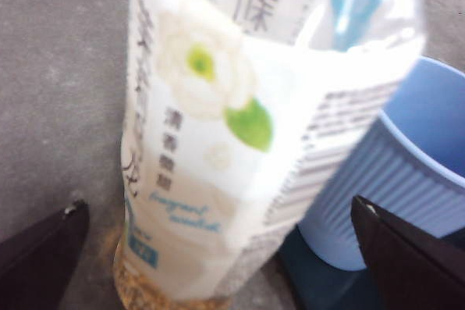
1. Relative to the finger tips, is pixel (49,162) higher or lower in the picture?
higher
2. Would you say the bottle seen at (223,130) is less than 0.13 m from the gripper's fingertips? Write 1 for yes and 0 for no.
1
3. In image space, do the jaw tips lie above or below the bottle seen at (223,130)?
below
